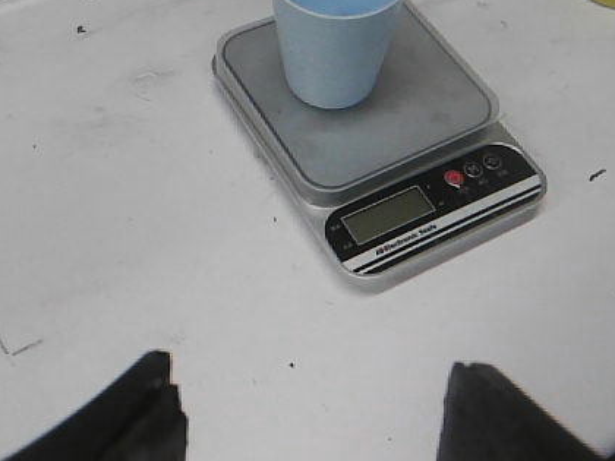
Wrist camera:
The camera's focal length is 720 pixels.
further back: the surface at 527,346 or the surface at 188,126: the surface at 188,126
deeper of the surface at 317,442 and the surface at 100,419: the surface at 317,442
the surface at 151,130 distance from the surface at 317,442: 9.2 inches
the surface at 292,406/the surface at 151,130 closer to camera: the surface at 292,406
